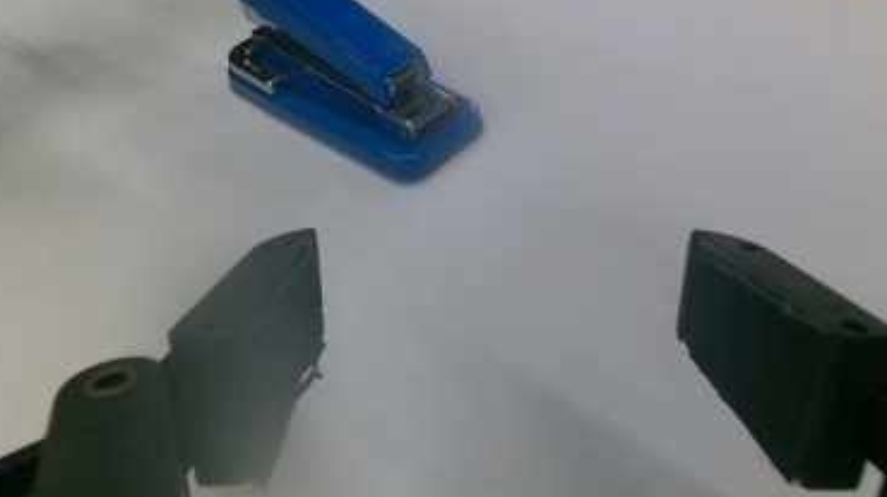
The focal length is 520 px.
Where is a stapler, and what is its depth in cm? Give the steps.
Pixel: (325, 66)
Opposite edges: (291, 124), (373, 14)
Span in the image = sqrt((373 - 291)^2 + (124 - 14)^2) = 137 px
Physical span ≈ 5.9 cm
Distance from the camera = focal length * physical span / span in the image = 520 * 5.9 / 137 = 22.4 cm
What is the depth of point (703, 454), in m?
0.130
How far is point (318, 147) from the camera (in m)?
0.225
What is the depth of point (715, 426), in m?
0.134
